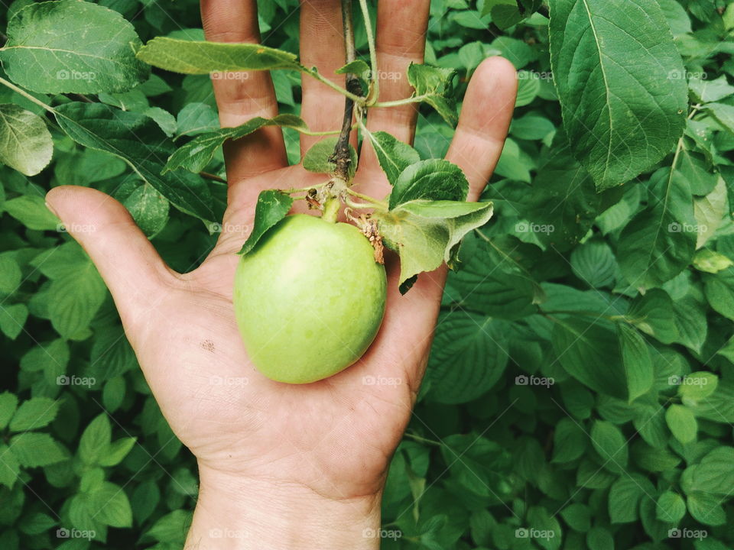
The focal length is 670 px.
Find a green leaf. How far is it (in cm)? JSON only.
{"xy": [212, 56], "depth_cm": 21.1}
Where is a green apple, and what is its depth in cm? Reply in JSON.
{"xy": [309, 299], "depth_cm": 24.3}
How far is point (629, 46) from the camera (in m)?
0.223
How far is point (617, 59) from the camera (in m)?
0.224
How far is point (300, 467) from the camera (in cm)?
29.3
